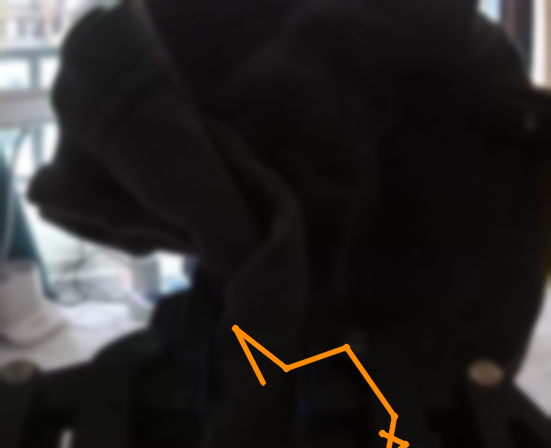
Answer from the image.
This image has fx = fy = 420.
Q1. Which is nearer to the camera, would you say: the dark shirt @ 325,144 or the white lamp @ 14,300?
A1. The dark shirt is closer.

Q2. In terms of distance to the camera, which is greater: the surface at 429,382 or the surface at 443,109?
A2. The surface at 443,109, by depth.

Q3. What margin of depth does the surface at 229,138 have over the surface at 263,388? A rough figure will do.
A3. The surface at 229,138 sits 26 mm further back.

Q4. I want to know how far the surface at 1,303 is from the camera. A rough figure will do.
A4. It's roughly 423 mm from the lens.

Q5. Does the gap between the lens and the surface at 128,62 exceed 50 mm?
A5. Yes.

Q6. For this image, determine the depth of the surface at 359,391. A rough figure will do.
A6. I'd estimate 75 mm.

